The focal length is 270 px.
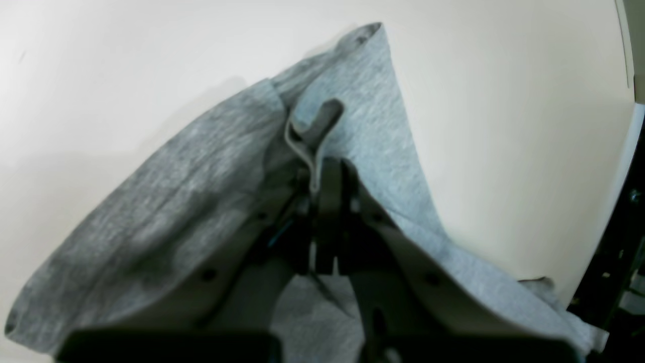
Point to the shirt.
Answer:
[211,201]

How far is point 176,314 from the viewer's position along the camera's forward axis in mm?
54
